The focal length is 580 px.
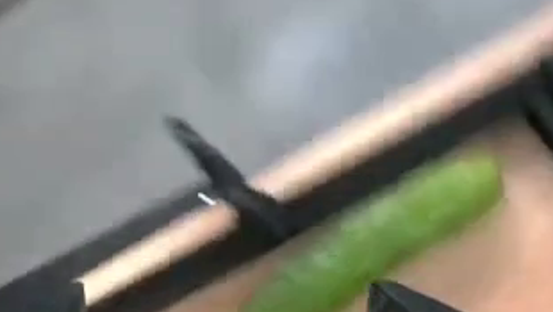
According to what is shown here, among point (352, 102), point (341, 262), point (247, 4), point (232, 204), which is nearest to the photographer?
point (341, 262)

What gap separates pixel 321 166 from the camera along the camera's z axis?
1.086 ft

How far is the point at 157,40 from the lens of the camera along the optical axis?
4.840 feet

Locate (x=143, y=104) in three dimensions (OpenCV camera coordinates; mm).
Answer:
(-332, -128, 1419)

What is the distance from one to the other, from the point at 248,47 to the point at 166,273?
1119mm

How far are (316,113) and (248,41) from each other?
0.26 metres

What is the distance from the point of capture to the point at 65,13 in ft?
5.21

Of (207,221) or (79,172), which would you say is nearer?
(207,221)

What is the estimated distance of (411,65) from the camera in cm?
128.4

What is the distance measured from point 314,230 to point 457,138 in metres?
0.09

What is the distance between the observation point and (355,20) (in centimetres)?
135.5

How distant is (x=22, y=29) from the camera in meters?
1.61

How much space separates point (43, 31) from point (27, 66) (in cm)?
11.5

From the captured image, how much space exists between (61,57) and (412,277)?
1.44m

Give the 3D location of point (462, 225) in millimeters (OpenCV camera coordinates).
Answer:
(89, 35, 298)

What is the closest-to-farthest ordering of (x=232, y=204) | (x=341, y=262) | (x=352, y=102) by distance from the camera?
(x=341, y=262) < (x=232, y=204) < (x=352, y=102)

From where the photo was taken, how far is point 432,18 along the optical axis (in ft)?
4.30

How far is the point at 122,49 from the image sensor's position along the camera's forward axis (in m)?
1.49

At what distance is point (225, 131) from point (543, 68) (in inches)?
41.59

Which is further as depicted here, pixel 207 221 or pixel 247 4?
pixel 247 4

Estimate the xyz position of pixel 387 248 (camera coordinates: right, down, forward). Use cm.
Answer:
(5.3, 4.6, 29.2)

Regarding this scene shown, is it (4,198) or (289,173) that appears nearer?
(289,173)

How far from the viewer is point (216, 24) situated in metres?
1.45
